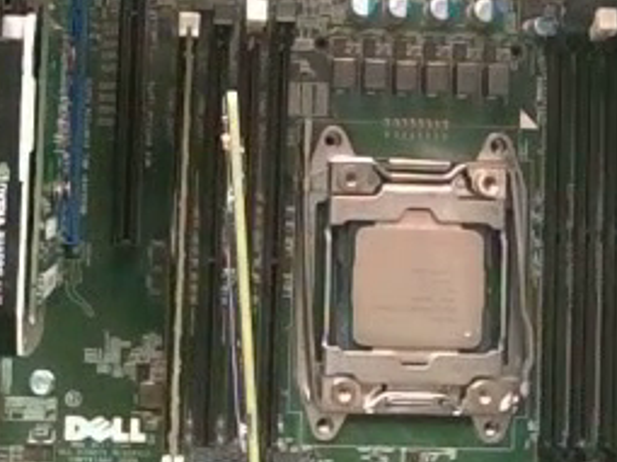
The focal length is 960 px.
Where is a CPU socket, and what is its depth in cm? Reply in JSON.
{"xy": [410, 296], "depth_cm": 31.2}
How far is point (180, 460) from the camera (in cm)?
30.8
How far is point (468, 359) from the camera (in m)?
0.31
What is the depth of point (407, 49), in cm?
32.2
